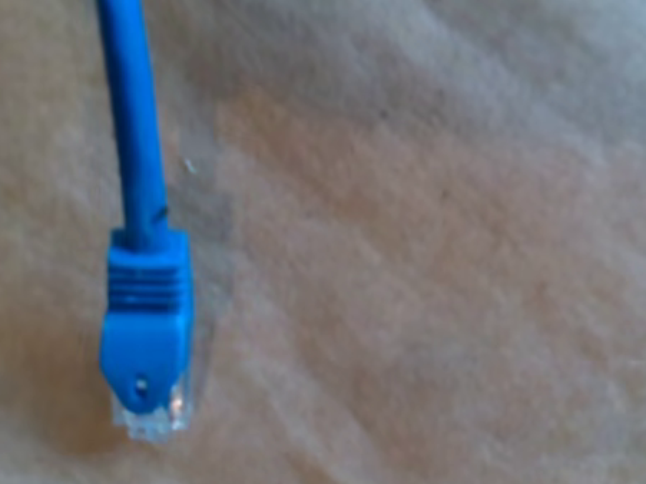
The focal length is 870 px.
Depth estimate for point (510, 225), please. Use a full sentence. Looking through the camera, point (510, 225) is about 17.6 cm away.
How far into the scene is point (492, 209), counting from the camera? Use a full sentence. Relative to the camera, point (492, 209) sits at a depth of 17.6 cm.
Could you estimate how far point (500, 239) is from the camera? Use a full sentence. The distance between the lens and point (500, 239) is 17.7 cm.
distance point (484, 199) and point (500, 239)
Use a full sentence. Measured in 3D, the distance from point (484, 199) to point (500, 239) is 0.9 cm.
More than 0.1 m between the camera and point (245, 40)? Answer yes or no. Yes.
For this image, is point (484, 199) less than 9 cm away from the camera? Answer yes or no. No.
